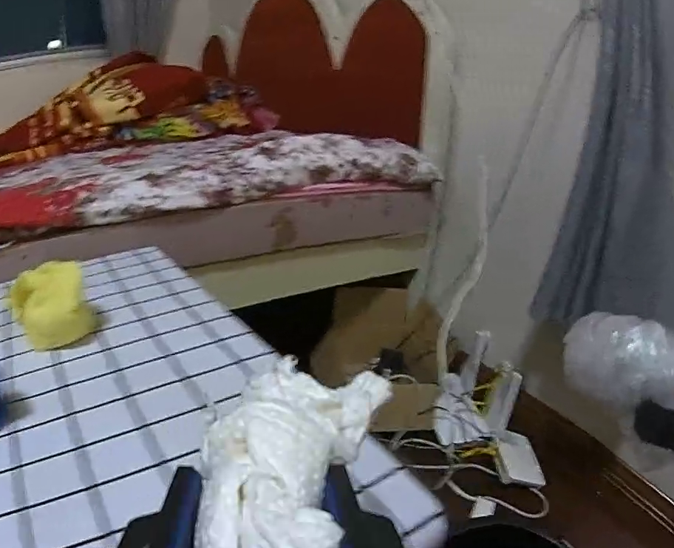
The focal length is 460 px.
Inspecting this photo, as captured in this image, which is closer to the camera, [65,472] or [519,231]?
[65,472]

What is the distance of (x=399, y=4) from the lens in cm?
101.7

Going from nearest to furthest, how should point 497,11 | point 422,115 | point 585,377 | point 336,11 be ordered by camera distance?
point 585,377, point 497,11, point 422,115, point 336,11

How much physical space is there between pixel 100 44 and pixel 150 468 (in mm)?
2168

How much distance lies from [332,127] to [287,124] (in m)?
0.232

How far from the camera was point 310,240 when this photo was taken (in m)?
0.879

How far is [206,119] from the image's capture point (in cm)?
138.3

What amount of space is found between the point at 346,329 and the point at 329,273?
0.212 meters

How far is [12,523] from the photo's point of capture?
172mm

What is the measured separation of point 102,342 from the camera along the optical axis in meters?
0.357

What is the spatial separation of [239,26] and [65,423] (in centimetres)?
183.0

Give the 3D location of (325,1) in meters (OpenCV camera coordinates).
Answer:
(0.004, -0.850, 1.227)

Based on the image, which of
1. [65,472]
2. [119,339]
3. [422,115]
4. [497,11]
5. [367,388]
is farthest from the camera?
[422,115]

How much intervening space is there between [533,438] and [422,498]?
0.860 meters

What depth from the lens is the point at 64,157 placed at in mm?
1091

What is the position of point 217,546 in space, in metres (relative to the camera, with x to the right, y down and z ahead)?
(-0.024, 0.057, 0.080)

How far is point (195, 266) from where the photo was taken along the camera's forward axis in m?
0.737

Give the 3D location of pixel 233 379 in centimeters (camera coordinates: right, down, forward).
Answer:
(-7.6, 7.7, 32.3)

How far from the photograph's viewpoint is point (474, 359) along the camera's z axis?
3.486 ft

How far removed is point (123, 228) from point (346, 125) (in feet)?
2.648

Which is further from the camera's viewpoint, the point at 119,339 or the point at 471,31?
the point at 471,31

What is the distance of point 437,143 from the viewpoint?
105.0 centimetres

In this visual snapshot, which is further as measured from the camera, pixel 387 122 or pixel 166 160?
pixel 387 122
